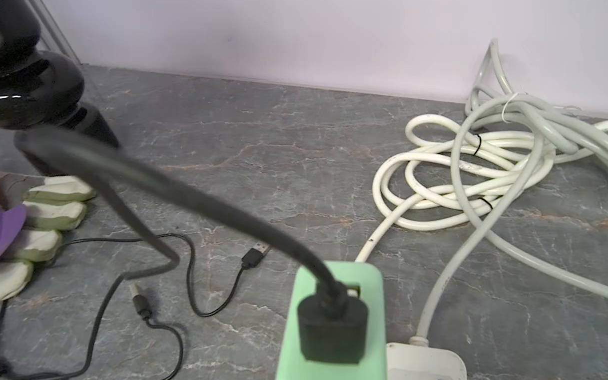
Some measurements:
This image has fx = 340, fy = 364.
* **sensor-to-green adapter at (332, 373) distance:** 7.1 cm
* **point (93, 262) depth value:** 31.9 cm
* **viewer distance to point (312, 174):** 35.6 cm
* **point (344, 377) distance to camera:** 7.0 cm
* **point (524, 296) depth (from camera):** 22.3 cm
